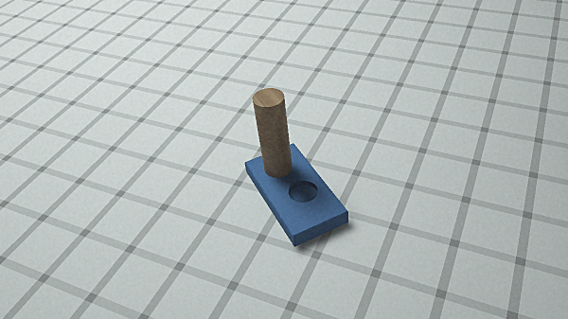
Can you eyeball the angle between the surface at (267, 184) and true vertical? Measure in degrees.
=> 89°
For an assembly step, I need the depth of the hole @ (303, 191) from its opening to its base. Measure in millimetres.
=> 3mm
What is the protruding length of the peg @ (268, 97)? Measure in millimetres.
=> 50mm
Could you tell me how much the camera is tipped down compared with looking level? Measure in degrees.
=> 43°
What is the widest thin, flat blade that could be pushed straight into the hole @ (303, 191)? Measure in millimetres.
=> 16mm
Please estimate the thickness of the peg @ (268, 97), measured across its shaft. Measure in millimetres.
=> 16mm
